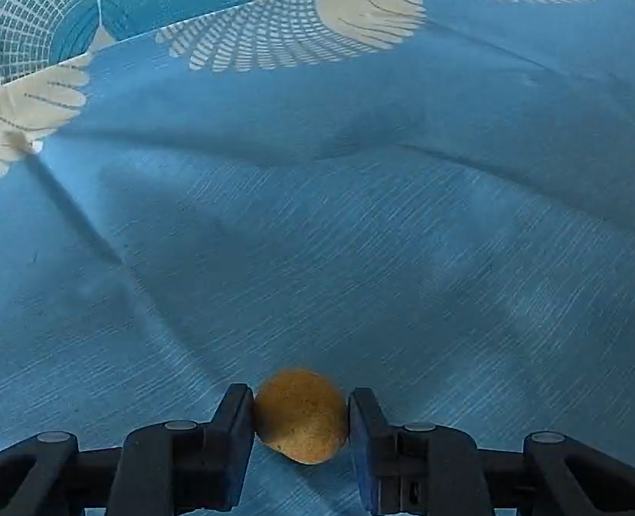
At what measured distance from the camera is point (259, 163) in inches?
10.24

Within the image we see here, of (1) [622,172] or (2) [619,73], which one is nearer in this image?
(1) [622,172]

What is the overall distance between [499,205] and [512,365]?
0.074 m

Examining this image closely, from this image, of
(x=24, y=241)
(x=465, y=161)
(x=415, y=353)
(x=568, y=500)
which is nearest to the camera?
(x=568, y=500)

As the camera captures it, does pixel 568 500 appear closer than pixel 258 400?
Yes

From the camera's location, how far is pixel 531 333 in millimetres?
177

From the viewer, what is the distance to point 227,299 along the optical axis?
19.9 centimetres

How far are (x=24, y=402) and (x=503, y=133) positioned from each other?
246 millimetres

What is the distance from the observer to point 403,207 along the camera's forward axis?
22.6 cm

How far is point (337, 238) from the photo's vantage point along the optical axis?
218mm

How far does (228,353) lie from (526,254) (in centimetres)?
11.0

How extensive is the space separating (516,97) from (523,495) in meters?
0.279

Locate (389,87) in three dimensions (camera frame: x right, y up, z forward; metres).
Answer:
(0.042, 0.099, 0.327)

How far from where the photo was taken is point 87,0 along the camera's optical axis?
0.364 meters

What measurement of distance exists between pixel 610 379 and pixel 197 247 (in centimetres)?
15.5

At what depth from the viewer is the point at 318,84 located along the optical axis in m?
0.334

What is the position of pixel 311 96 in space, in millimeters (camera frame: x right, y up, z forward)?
(-3, 92, 321)

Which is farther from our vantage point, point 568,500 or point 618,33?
point 618,33

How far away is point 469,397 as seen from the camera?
0.162 m

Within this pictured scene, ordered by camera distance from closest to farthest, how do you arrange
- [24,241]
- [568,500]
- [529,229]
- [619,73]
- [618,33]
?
[568,500] → [529,229] → [24,241] → [619,73] → [618,33]

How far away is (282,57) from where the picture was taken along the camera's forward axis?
0.371 m

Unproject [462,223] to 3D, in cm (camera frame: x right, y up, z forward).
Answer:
(5.5, 1.3, 21.6)

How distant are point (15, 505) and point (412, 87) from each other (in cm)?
31.1
